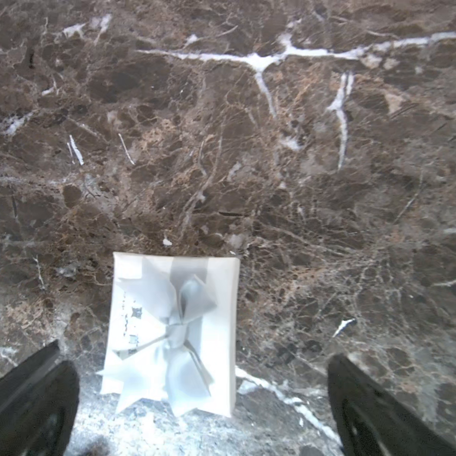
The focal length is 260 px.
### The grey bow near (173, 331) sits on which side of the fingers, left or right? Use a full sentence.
For alignment with the grey bow near (173, 331), the direction of travel is left.

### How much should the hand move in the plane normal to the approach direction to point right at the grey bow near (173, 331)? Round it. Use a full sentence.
The alignment correction needed for the grey bow near (173, 331) in the gripper's own frame is 2cm to the left and 3cm down.

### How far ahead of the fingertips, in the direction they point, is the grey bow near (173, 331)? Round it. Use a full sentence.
For the fingertips to be even with the grey bow near (173, 331), the arm must advance 4cm.

